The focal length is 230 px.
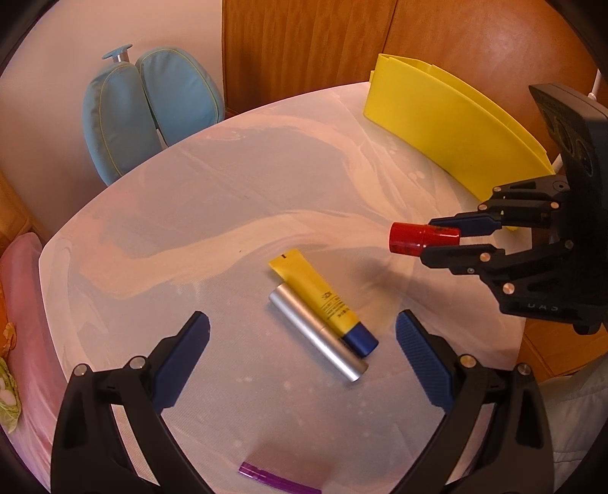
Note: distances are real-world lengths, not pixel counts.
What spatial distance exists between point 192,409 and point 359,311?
145mm

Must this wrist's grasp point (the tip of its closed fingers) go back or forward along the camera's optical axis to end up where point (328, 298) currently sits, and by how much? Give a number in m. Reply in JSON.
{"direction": "forward", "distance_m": 0.028}

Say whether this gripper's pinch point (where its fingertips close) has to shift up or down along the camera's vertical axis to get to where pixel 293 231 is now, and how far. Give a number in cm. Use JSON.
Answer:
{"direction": "up", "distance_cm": 5.0}

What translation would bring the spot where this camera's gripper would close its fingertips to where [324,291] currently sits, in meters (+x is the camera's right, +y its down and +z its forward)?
(0.016, -0.005, 0.032)

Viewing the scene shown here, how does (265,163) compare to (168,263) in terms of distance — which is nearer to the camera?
(168,263)

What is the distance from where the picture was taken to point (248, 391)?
13.3 cm

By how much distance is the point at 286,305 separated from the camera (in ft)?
0.514

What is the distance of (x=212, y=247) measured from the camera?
0.610 ft

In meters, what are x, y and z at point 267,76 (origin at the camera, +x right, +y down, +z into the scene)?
(-0.132, -0.669, 0.715)

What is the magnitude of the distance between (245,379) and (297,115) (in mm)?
342

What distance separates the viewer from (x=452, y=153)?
0.869 feet

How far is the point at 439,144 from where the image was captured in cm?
27.3

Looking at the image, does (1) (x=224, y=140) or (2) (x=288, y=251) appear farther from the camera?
(1) (x=224, y=140)

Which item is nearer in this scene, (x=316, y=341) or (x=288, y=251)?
(x=316, y=341)

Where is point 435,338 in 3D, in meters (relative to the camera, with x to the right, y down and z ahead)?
(0.055, 0.037, 0.079)

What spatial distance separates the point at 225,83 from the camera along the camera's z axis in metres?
0.882

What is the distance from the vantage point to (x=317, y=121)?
12.18 inches

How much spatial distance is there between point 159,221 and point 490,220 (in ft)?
0.914

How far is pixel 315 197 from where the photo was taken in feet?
0.744

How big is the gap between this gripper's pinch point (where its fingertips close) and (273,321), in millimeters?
41

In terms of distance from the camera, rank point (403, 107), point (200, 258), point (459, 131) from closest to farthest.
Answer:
point (200, 258) < point (459, 131) < point (403, 107)

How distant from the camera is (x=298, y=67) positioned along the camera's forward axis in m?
0.609

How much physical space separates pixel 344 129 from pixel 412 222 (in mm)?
177

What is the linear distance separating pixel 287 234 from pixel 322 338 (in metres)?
0.093

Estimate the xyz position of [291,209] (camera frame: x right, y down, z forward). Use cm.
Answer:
(-1.0, -3.7, 21.6)

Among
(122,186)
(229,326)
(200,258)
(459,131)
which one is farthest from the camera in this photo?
(459,131)

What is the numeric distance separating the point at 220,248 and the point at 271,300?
64 millimetres
